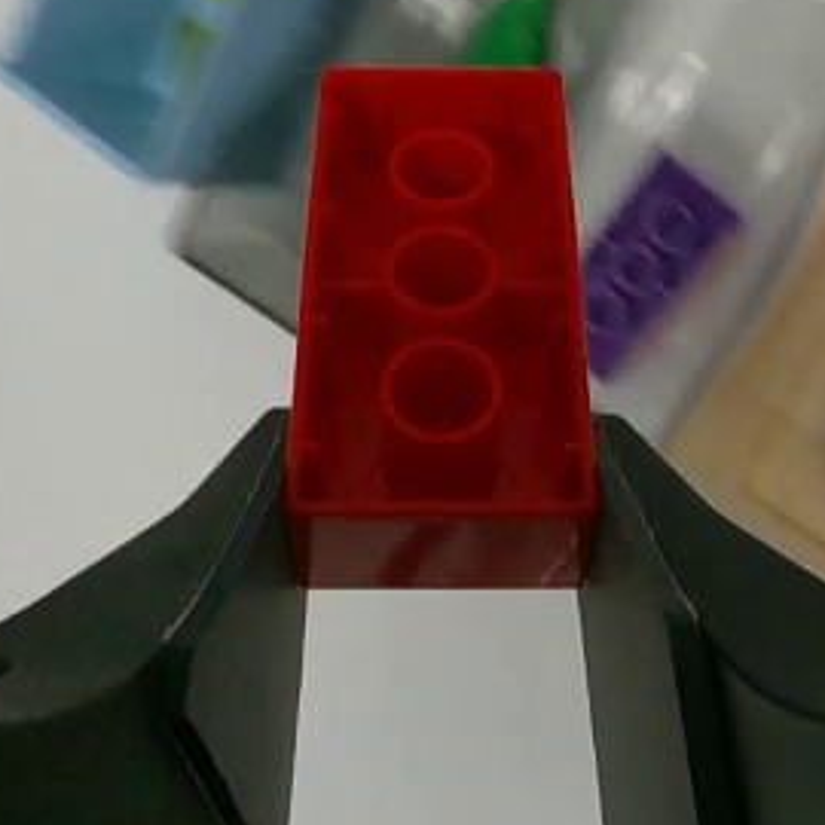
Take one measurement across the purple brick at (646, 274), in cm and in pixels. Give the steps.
Physical size ≈ 2.8 cm
Edge pixels: (598, 238), (676, 297)
Apparent size = √((676 − 598)² + (297 − 238)²) = 98 px
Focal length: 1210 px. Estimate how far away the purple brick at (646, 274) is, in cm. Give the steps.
Distance = focal length × physical size ÷ apparent size = 1210 × 2.8 ÷ 98 = 34.6 cm
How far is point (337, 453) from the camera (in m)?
0.125
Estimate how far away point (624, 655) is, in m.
0.103
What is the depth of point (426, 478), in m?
0.122
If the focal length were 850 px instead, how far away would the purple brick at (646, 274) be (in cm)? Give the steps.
Distance = focal length × physical size ÷ apparent size = 850 × 2.8 ÷ 98 = 24.3 cm
